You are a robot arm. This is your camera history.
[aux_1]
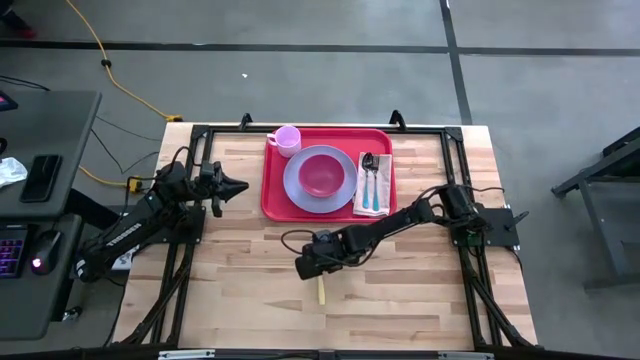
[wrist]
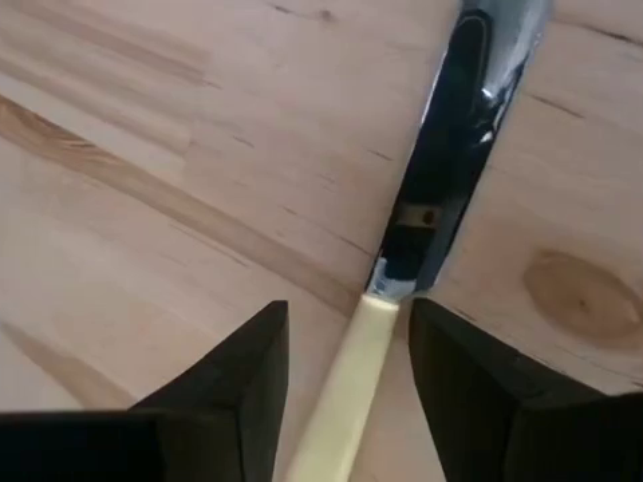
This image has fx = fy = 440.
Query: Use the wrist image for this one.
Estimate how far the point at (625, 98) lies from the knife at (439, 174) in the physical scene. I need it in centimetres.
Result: about 3.2 centimetres
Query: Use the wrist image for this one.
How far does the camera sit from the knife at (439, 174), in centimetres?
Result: about 8.7 centimetres
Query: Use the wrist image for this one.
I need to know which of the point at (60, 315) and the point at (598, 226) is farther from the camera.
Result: the point at (60, 315)
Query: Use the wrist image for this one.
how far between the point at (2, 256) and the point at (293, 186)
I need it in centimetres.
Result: about 12.5 centimetres
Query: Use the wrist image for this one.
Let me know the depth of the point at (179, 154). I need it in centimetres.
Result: about 11.1 centimetres
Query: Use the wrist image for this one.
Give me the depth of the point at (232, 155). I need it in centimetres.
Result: about 10.6 centimetres
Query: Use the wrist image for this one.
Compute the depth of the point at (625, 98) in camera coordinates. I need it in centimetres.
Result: about 7.4 centimetres
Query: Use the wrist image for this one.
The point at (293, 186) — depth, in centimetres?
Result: about 10.2 centimetres
